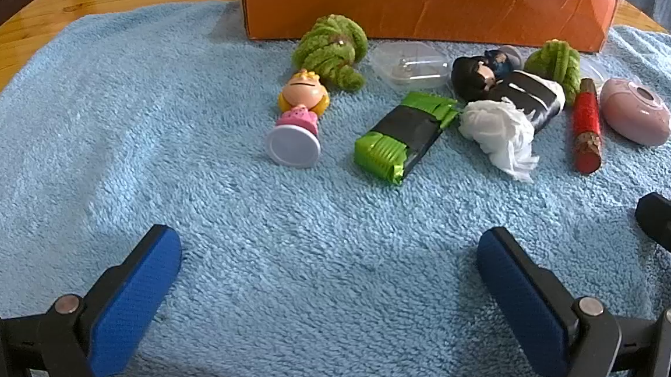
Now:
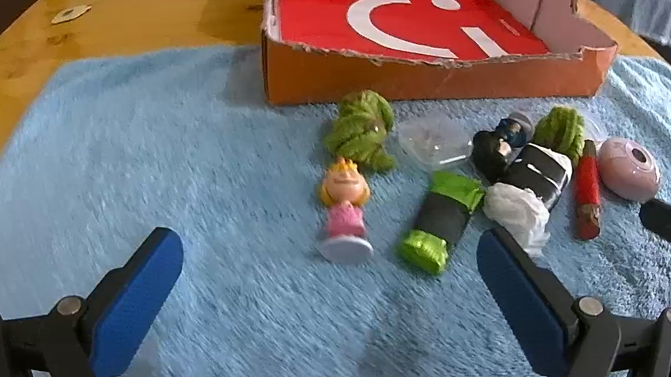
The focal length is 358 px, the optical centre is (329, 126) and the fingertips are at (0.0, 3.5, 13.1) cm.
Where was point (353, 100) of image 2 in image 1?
[321, 19]
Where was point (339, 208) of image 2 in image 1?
[293, 110]
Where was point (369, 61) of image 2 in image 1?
out of view
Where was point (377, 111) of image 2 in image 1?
[346, 31]
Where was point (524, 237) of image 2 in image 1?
[504, 152]
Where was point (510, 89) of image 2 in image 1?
[502, 34]
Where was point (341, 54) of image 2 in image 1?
out of view
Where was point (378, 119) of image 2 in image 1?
[347, 37]
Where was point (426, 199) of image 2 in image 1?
[392, 111]
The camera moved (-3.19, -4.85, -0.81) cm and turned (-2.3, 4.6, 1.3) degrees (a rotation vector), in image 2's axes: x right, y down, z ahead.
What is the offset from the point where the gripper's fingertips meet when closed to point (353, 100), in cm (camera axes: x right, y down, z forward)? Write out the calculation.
Same point in image 1: (321, 19)
Lens distortion: small
With the camera's turn undone = (321, 19) rotated by (2.3, -4.6, -1.3) degrees = (289, 3)
Shift in y = 3 - 100 = -97 px
Pixels from centre = 3 - 126 = -123 px
Depth = (focal length * move down - pixels from centre * move ahead) / shift = (358 * (-4.85) - (-123) * (-0.81)) / (-97) = (-1736.3 - 99.63) / (-97) = -1835.93 / (-97) = 18.9 cm
Right of the camera = (x - centre x) * depth / focal length = (353 - 329) * 18.9 / 358 = 1.3 cm
Down from the camera = (y - centre y) * depth / focal length = (100 - 126) * 18.9 / 358 = -1.4 cm
From the fingertips = (right, down, depth) - fingertips = (1.3, -1.4, 18.9) - (0.0, 3.5, 13.1) = (1.3, -4.9, 5.8) cm
Between the fingers? no
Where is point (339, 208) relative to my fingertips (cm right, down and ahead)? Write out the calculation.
Same point in image 1: (293, 110)
Lens distortion: small
With the camera's turn undone = (293, 110) rotated by (2.3, -4.6, -1.3) degrees = (263, 96)
Shift in y = 96 - 208 = -112 px
Pixels from centre = 96 - 126 = -30 px
Depth = (focal length * move down - pixels from centre * move ahead) / shift = (358 * (-4.85) - (-30) * (-0.81)) / (-112) = (-1736.3 - 24.3) / (-112) = -1760.6 / (-112) = 15.7 cm
Right of the camera = (x - centre x) * depth / focal length = (339 - 329) * 15.7 / 358 = 0.4 cm
Down from the camera = (y - centre y) * depth / focal length = (208 - 126) * 15.7 / 358 = 3.6 cm
From the fingertips = (right, down, depth) - fingertips = (0.4, 3.6, 15.7) - (0.0, 3.5, 13.1) = (0.4, 0.1, 2.6) cm
Between the fingers? no
